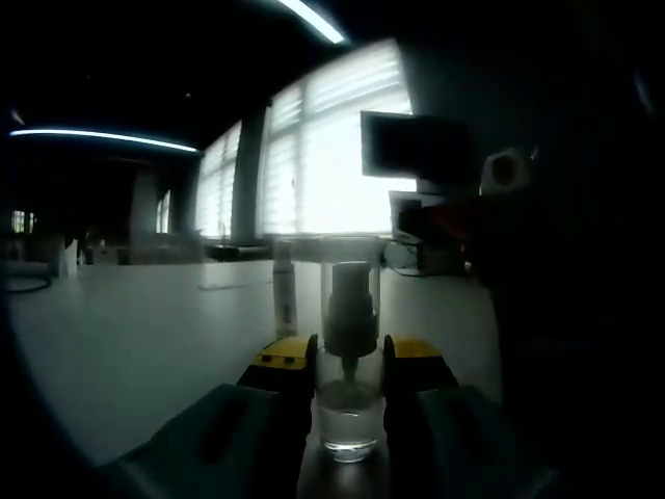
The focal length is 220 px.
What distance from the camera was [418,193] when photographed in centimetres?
110.2

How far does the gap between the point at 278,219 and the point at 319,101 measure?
4.217 feet

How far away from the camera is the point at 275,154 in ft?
7.418

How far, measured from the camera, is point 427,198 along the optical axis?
1.108m

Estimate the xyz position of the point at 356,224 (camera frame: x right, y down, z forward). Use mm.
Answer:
(132, -116, 1647)

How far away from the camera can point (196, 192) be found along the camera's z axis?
369.4 cm

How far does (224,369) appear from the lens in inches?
6.23

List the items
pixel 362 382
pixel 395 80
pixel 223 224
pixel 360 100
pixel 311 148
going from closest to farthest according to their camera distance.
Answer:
pixel 362 382
pixel 395 80
pixel 360 100
pixel 311 148
pixel 223 224

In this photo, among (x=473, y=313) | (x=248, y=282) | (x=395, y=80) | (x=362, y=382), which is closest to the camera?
(x=362, y=382)

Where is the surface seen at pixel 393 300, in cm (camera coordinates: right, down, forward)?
(11.0, 12.5, 42.8)

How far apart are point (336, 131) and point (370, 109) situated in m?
0.367

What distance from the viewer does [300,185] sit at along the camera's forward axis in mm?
2001

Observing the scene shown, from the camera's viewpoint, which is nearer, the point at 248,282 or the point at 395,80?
the point at 248,282

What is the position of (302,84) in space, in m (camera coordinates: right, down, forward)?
(-0.420, -1.786, 2.069)

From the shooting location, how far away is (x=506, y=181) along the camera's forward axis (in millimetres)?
163

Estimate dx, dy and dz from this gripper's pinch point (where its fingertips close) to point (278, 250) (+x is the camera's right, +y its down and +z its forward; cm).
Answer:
(-7.5, -3.7, 15.1)

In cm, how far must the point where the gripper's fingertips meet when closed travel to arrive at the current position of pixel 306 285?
49.9

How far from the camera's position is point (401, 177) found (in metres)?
1.012

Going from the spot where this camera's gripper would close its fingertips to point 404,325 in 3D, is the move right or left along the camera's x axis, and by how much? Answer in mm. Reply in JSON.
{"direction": "right", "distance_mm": 95}

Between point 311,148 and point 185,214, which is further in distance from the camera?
point 185,214

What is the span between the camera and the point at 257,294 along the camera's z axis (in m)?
0.465

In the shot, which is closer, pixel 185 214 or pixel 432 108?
pixel 432 108

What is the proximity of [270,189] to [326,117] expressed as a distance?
3.159 ft

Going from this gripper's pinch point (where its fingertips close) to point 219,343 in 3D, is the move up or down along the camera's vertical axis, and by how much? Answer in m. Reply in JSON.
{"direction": "down", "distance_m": 0.071}

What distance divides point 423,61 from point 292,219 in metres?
1.831

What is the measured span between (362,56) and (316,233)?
5.957ft

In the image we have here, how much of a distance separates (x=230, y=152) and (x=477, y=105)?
325.6 cm
